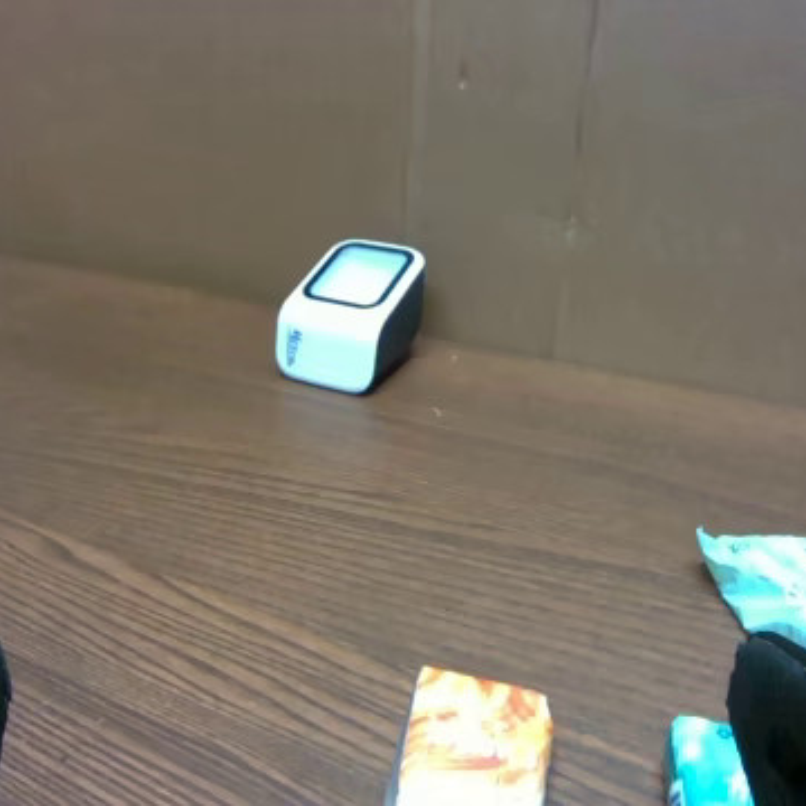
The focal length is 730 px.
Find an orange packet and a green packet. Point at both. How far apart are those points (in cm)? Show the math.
Orange packet: pixel (473, 753), depth ~ 25.8 cm
Green packet: pixel (701, 757), depth ~ 26.0 cm
Difference in the image plane ~ 8.3 cm
Depth difference = 26.0 - 25.8 = 0.2 cm
Straight-line distance = sqrt(difference in the image plane**2 + depth difference**2) = sqrt(8.3**2 + 0.2**2) = 8.3 cm
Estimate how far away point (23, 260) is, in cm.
87.4
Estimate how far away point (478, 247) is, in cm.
62.9
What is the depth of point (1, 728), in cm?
9.4
